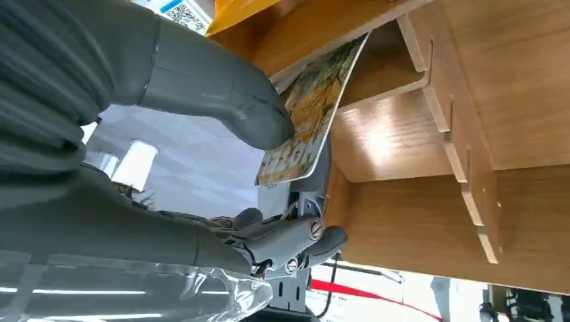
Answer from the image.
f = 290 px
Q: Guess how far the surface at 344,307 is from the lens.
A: 4.71 m
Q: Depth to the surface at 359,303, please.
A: 4.62 m
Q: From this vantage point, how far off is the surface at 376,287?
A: 4.59 m
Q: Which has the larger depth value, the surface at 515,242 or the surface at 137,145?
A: the surface at 137,145
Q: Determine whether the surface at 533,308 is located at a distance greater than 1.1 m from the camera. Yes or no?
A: yes
